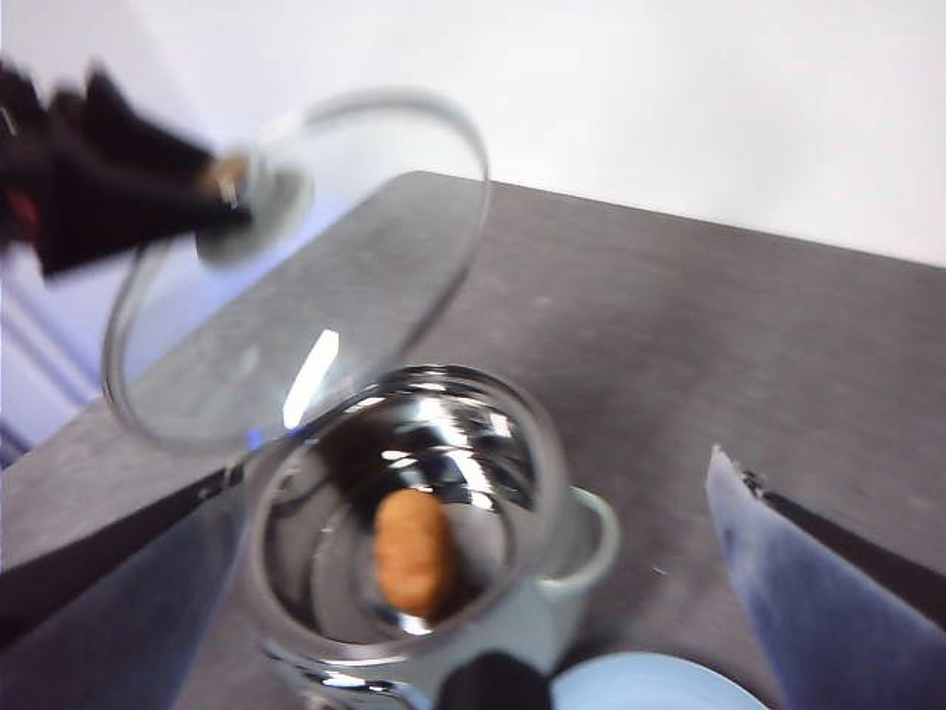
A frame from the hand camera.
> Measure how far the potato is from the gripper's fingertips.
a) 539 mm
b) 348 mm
b) 348 mm
